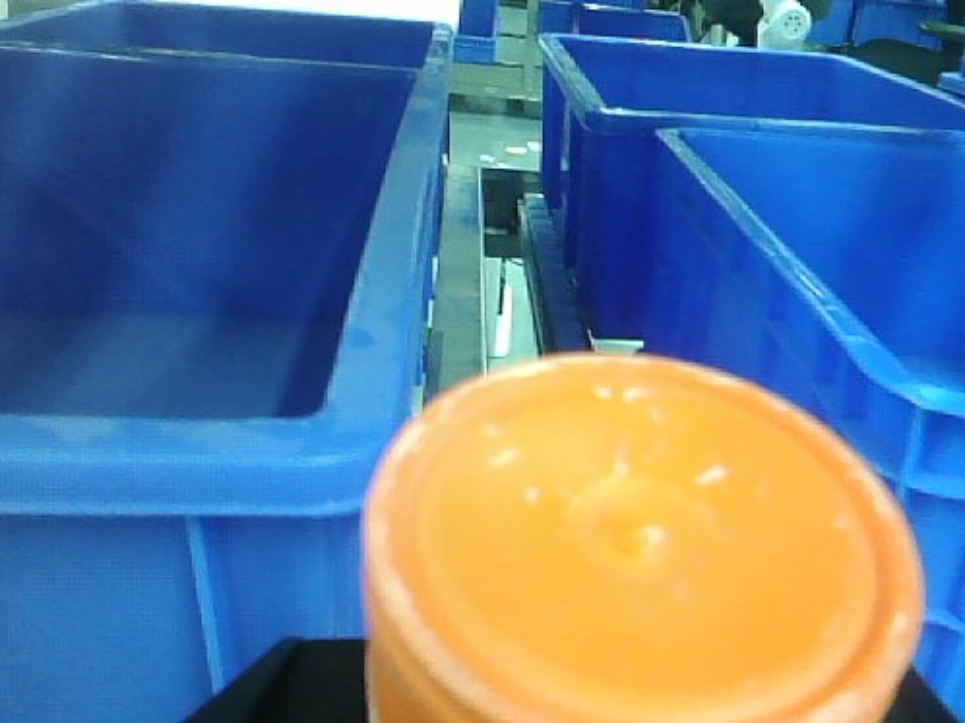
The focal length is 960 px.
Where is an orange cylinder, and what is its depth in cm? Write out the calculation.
Location: (638, 584)
Opposite edges: (367, 642), (915, 642)
Size in the image = 915 - 367 = 548 px
Physical size: about 4.4 cm
Distance = focal length * physical size / size in the image = 960 * 4.4 / 548 = 7.7 cm
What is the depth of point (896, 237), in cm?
67.9
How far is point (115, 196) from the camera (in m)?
0.622
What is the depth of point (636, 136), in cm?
63.6
